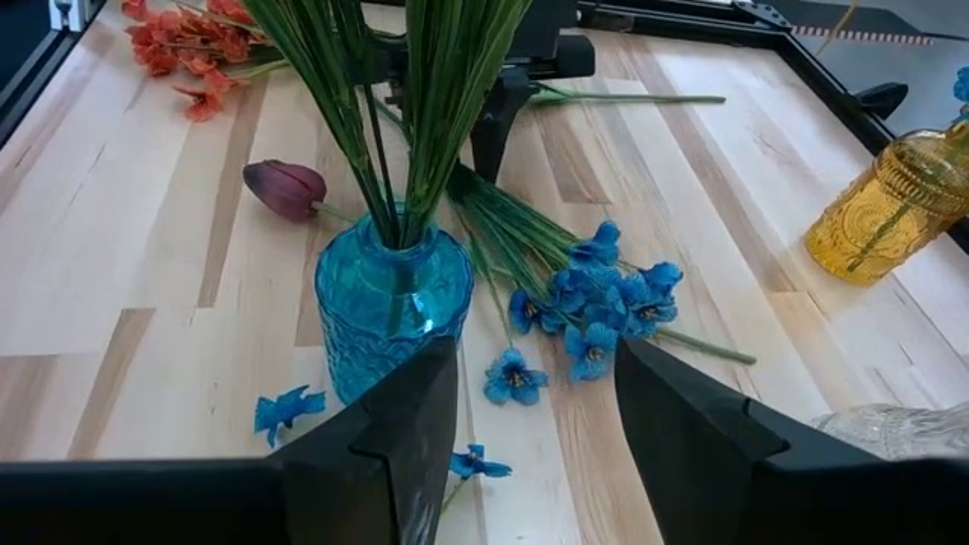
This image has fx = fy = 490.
Question: If the blue vase located at column 388, row 303 started tipping sideways toward the blue flower spray located at column 600, row 303, which side of the blue vase located at column 388, row 303, left or right as the camera sees it, would need a brace?
Answer: Right.

Question: To widen the gap between the blue flower spray located at column 600, row 303 and the blue vase located at column 388, row 303 by moving only the blue flower spray located at column 600, row 303, should it be shoved right or left in the image?
Answer: Right.

Question: Considering only the blue vase located at column 388, row 303 and the blue flower spray located at column 600, row 303, is the blue vase located at column 388, row 303 in the background or the foreground?
Answer: The foreground.

